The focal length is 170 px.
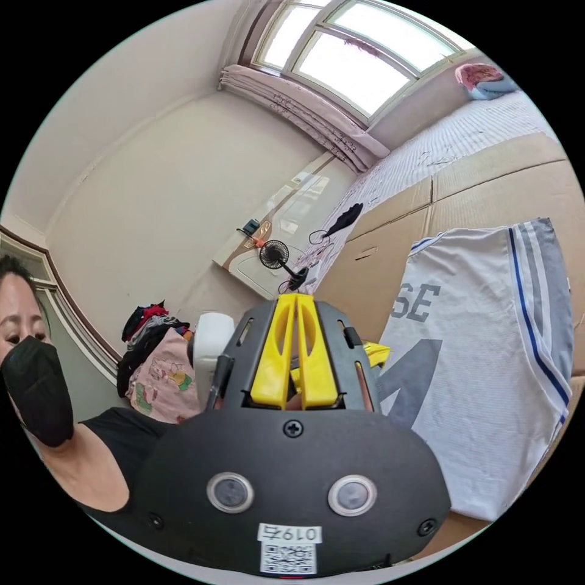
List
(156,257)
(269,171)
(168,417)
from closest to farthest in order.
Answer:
(168,417) < (156,257) < (269,171)

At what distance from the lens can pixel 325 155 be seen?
264.1cm

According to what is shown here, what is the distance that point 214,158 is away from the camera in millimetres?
1852

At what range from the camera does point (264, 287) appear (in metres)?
2.074

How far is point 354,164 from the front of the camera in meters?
2.703

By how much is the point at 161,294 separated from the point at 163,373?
94.6cm

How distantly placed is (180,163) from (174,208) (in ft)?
2.477

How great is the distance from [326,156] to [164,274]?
3.467 metres

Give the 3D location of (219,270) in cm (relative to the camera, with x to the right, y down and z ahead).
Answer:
(-95.1, -33.4, 206.8)

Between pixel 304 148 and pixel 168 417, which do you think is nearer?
pixel 168 417

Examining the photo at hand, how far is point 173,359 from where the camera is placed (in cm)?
146.7

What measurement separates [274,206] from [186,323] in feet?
6.448

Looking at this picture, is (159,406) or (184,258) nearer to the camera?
(159,406)

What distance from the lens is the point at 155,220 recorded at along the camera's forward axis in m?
1.620

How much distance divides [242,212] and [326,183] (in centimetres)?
158.6

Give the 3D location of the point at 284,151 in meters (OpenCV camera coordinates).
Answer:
(-0.151, -2.539, 2.353)

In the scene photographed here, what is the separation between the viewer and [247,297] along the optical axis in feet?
7.279

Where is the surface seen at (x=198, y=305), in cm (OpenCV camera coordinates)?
(-119.9, 11.1, 198.8)

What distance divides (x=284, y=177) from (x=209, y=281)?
2004mm

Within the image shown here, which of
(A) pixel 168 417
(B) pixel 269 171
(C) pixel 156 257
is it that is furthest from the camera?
(B) pixel 269 171

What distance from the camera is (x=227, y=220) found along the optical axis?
2.066 metres

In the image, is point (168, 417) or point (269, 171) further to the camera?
point (269, 171)

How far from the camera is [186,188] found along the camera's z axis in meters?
1.749
